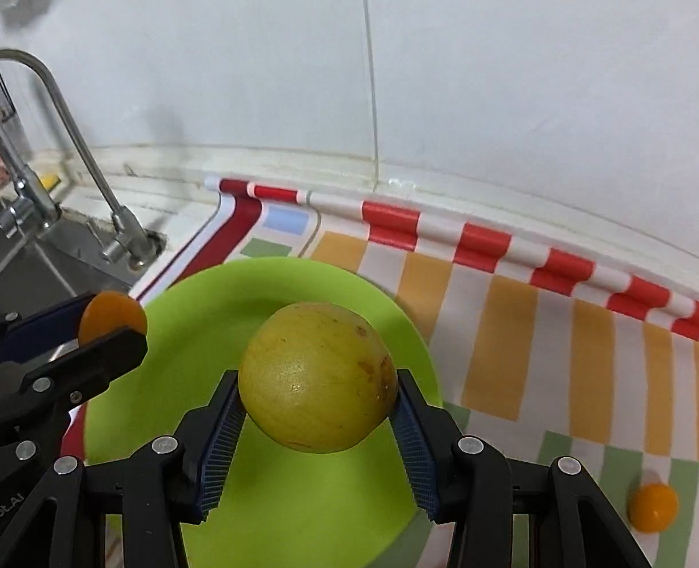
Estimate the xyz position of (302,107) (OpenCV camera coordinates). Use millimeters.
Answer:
(-33, -132, 239)

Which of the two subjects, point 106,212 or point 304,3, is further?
point 106,212

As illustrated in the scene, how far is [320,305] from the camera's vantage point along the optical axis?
105 millimetres

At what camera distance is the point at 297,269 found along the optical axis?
245 millimetres

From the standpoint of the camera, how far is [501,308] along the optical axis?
0.771 feet

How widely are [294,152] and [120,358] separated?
21.7 cm

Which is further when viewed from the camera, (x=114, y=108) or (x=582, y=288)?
(x=114, y=108)

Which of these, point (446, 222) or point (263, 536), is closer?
point (263, 536)

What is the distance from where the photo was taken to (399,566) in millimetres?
137

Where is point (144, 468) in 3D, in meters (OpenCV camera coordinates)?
(-0.045, 0.042, 0.061)

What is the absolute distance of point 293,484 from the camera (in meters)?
0.166

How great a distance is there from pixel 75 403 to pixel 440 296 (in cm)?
22.5

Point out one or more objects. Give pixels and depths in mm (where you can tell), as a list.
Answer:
- small orange [653,507]
- yellow-green pear [319,384]: 89 mm
- striped mat [540,347]: 213 mm

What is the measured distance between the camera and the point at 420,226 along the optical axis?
0.248 metres

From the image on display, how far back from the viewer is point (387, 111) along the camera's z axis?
21.8cm

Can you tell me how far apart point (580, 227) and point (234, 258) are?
27.5cm

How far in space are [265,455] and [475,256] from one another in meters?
0.199

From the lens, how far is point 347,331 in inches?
3.84
